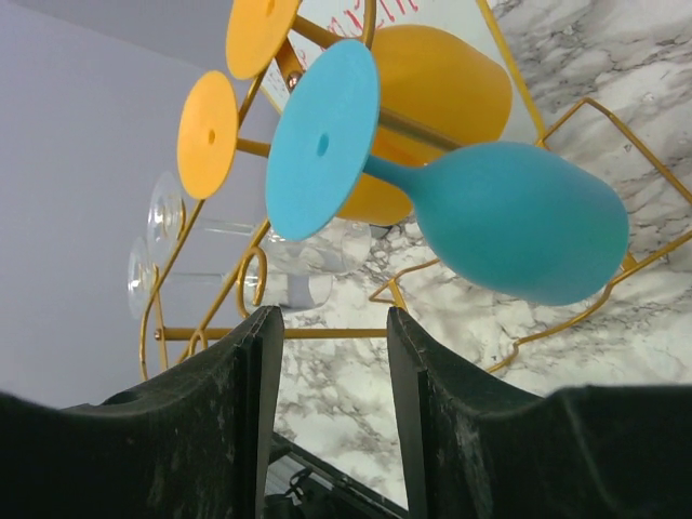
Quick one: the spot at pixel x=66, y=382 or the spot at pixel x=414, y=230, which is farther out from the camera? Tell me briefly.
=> The spot at pixel x=66, y=382 is the farther one.
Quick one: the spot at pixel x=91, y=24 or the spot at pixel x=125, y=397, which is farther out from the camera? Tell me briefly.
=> The spot at pixel x=91, y=24 is the farther one.
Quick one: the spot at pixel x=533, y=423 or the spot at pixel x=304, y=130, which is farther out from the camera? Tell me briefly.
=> The spot at pixel x=304, y=130 is the farther one.
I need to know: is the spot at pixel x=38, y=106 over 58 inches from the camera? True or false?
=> false
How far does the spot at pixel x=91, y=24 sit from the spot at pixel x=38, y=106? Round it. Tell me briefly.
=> Best guess: 7 inches.
